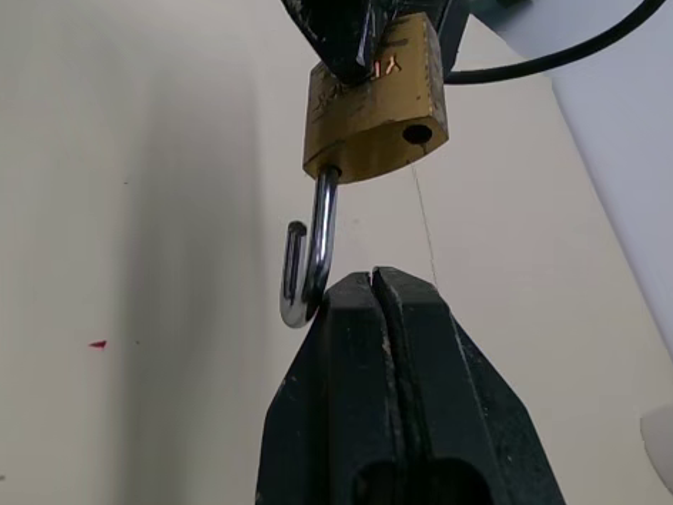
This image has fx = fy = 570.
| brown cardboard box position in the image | Brown cardboard box not found |
| estimated 3D distance, the surface at column 121, row 454 to the surface at column 130, row 123 | 6.3 inches |
| range to the rectangular brass padlock | 4.1 inches |
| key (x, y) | Key not visible |
| the surface at column 408, row 109 distance to camera | 4.0 inches |
